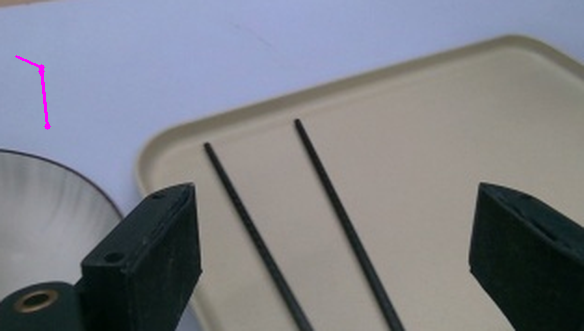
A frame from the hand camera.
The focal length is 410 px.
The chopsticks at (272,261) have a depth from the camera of 7.8 inches.
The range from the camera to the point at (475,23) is 16.4 inches.
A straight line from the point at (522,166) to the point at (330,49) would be 6.9 inches long.
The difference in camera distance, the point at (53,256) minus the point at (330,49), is -6.5 inches.
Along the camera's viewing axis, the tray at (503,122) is 11.8 inches out.
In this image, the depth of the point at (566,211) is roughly 9.6 inches.
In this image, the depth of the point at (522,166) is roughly 10.6 inches.
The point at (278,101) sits 10.8 inches from the camera.
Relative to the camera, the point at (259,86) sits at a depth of 11.9 inches.
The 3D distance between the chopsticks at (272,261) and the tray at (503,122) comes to 8.3 inches.
